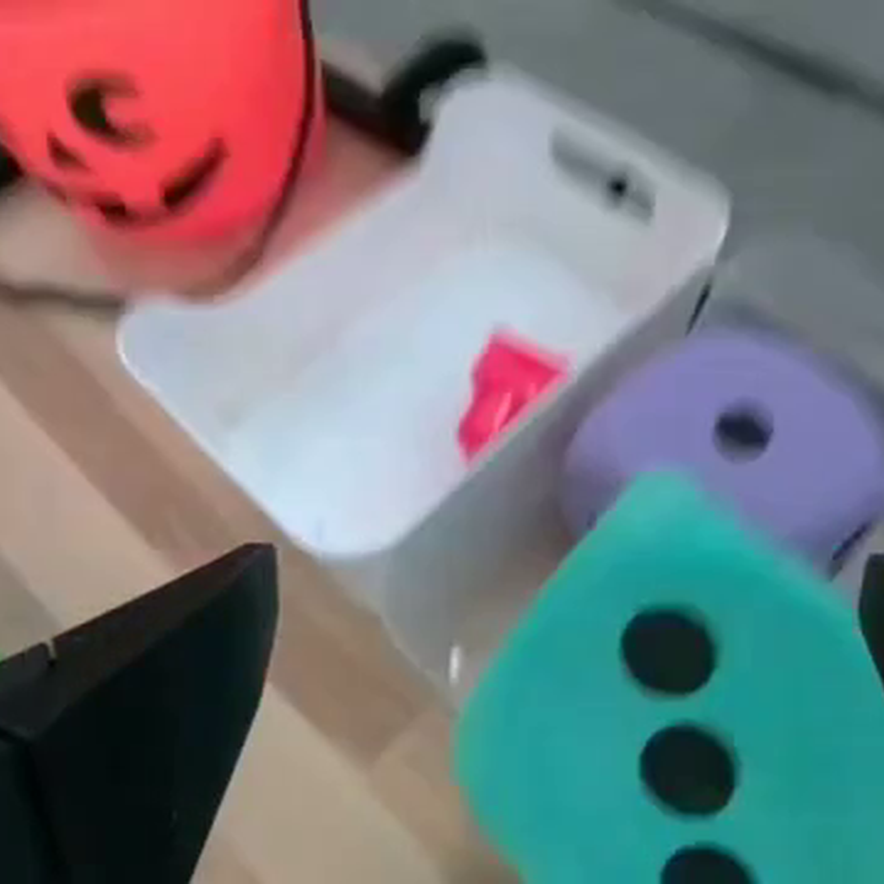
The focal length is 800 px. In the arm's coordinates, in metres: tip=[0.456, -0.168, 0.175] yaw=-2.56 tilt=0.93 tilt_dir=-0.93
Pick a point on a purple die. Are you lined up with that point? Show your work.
Purple die: at (732, 455)
Going straight down, the gripper lands at: (576, 682)
Gap right in the image ≈ 0.050 m
Gap up in the image ≈ 0.081 m
Image right, in the arm's axes = (cos(yaw), sin(yaw)) = (cos(-2.56), sin(-2.56)) = (-0.836, -0.549)
Image up, in the arm's axes = (-sin(yaw), cos(yaw)) = (0.549, -0.836)
Move = gap right × image right + gap up × image up = 0.050 × (-0.836, -0.549) + 0.081 × (0.549, -0.836) = (0.003, -0.095) m
Goal = tip + move = (0.456, -0.168) + (0.003, -0.095) = (0.459, -0.263) m
Length of the move = √(0.003² + (-0.095)²) = 0.095 m
Lined up (within 0.02 m)? 0.095 ≥ 0.02, so no
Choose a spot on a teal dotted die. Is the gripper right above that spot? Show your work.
Teal dotted die: at (698, 676)
Going straight down, the gripper lands at: (576, 682)
Gap right in the image ≈ 0.022 m
Gap up in the image ≈ 0.000 m
Image right, in the arm's axes = (cos(yaw), sin(yaw)) = (cos(-2.56), sin(-2.56)) = (-0.836, -0.549)
Image up, in the arm's axes = (-sin(yaw), cos(yaw)) = (0.549, -0.836)
Move = gap right × image right + gap up × image up = 0.022 × (-0.836, -0.549) + 0.000 × (0.549, -0.836) = (-0.018, -0.012) m
Goal = tip + move = (0.456, -0.168) + (-0.018, -0.012) = (0.438, -0.180) m
Length of the move = √((-0.018)² + (-0.012)²) = 0.022 m
Lined up (within 0.02 m)? 0.022 ≥ 0.02, so no
